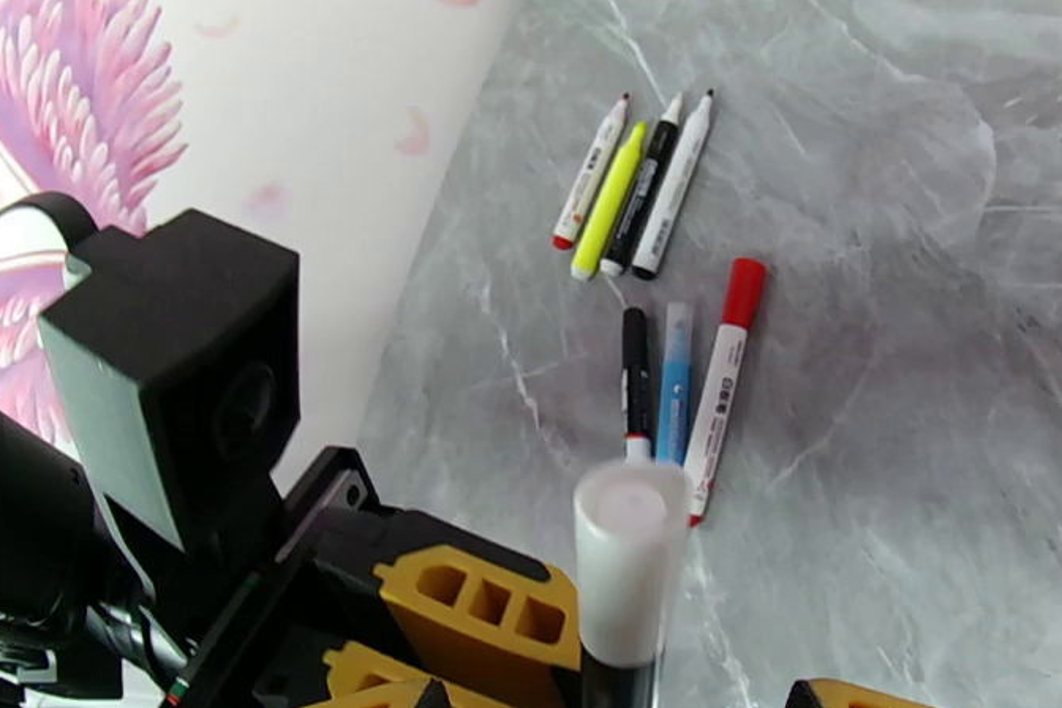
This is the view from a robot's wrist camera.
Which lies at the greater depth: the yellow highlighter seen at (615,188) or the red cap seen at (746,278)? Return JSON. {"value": "yellow highlighter"}
